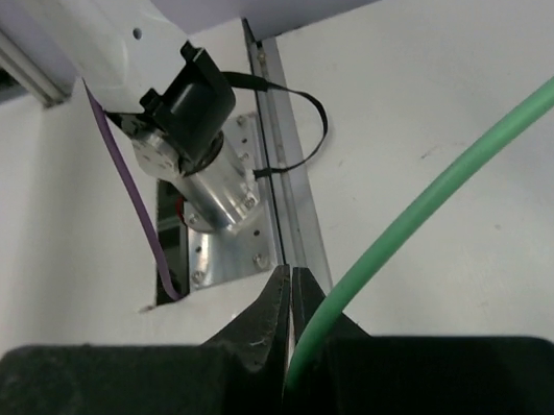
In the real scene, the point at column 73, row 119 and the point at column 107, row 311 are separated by thirty-one centimetres, point to point.
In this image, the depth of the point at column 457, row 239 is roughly thirty-four centimetres.
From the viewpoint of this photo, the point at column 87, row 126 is fifty-six centimetres away.
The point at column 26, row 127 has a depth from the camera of sixty centimetres.
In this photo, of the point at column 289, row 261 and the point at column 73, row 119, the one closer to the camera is the point at column 289, row 261.
